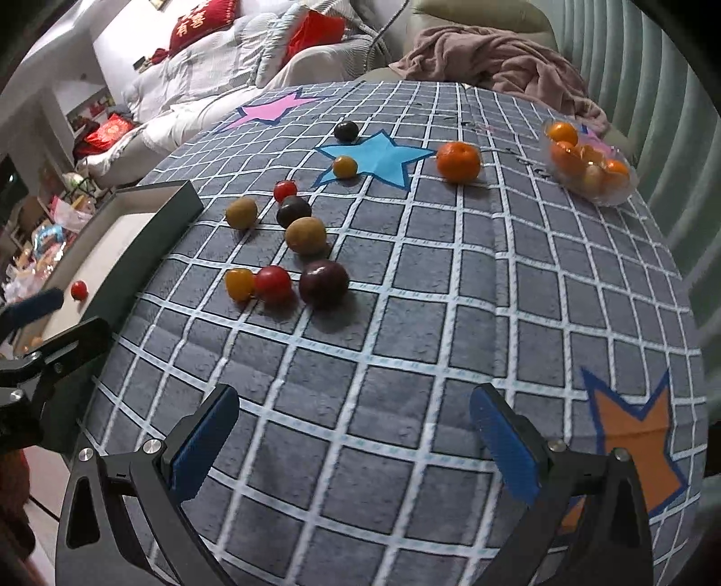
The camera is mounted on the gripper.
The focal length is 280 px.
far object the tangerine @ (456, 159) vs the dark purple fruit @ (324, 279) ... The tangerine
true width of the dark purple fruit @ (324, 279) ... 0.026 m
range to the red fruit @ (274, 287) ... 0.153 m
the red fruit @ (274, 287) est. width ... 0.022 m
